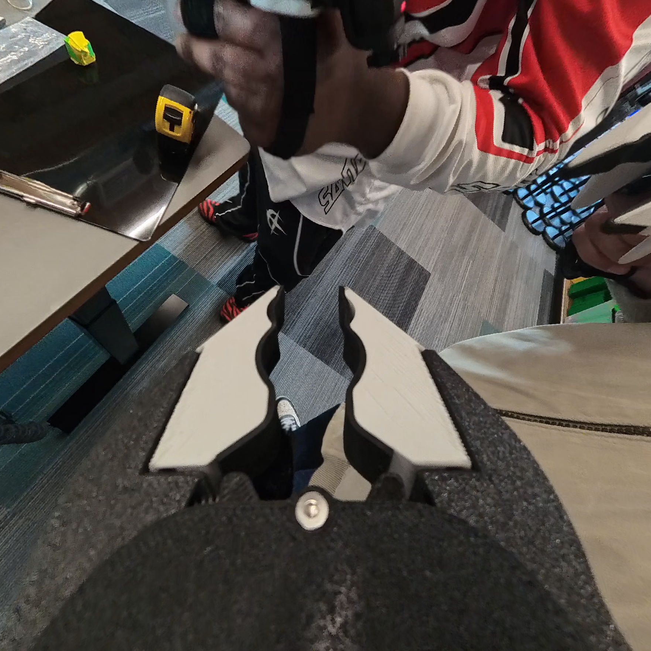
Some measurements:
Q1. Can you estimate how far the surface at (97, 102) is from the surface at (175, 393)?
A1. 62.0 cm

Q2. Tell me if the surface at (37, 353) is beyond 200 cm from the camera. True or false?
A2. False

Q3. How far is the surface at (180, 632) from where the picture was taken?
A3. 4.0 cm

